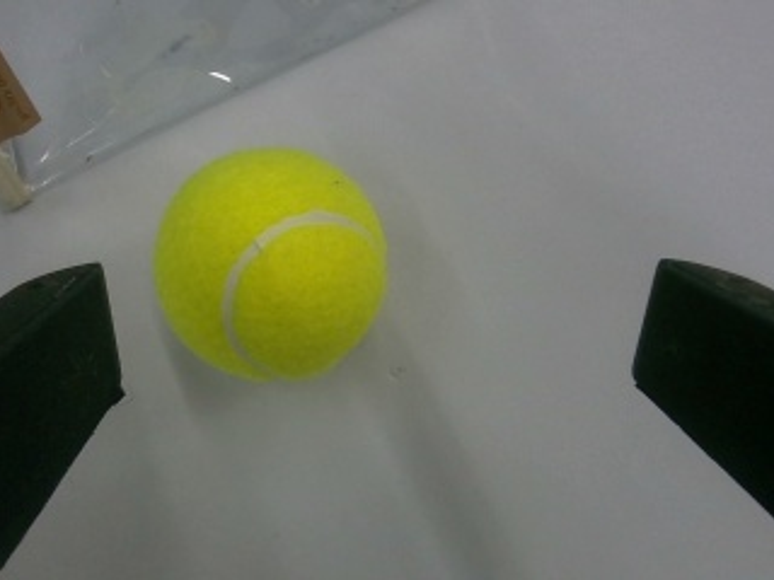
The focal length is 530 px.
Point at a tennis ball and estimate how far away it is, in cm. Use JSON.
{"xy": [269, 250], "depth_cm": 12.4}
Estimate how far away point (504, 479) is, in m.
0.17
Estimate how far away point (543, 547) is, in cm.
16.2
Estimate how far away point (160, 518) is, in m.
0.16
